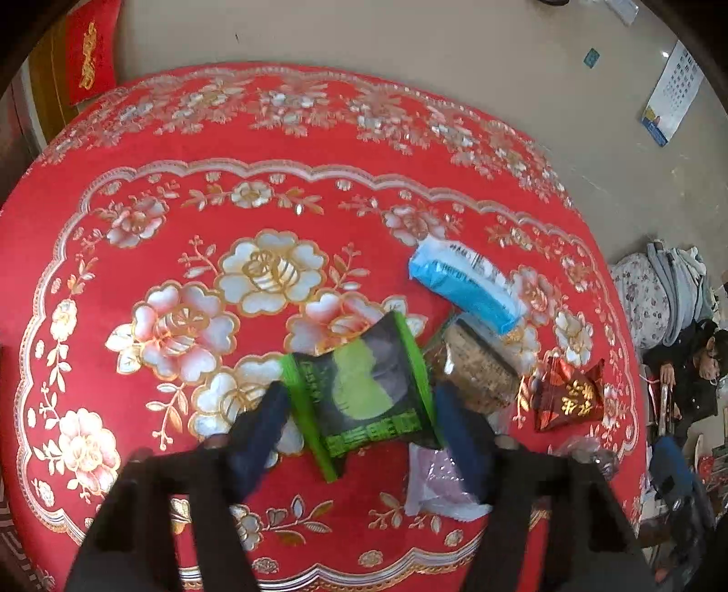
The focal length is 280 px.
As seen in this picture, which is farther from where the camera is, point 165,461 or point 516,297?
point 516,297

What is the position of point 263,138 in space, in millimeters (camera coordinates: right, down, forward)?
(-84, -153, 200)

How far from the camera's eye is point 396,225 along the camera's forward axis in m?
0.189

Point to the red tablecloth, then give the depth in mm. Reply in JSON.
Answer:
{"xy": [181, 136], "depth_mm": 181}

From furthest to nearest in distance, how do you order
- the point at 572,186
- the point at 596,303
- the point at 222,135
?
the point at 572,186 → the point at 596,303 → the point at 222,135

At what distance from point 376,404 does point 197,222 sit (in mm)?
152

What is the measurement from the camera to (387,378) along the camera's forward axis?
10.7 cm

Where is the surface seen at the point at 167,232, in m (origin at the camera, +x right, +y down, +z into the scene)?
(-0.123, -0.052, 0.142)

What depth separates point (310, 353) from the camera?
0.451 feet

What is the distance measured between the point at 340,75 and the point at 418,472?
481 millimetres

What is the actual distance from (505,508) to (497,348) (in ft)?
0.338

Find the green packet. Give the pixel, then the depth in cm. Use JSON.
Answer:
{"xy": [364, 391], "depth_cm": 10.4}

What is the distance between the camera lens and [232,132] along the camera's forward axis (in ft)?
0.641

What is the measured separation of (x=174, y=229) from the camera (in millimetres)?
144

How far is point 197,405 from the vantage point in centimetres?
11.1

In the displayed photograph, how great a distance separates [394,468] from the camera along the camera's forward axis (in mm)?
123

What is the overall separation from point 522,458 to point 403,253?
0.144 meters

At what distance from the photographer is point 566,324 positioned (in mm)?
201

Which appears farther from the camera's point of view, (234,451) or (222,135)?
(222,135)
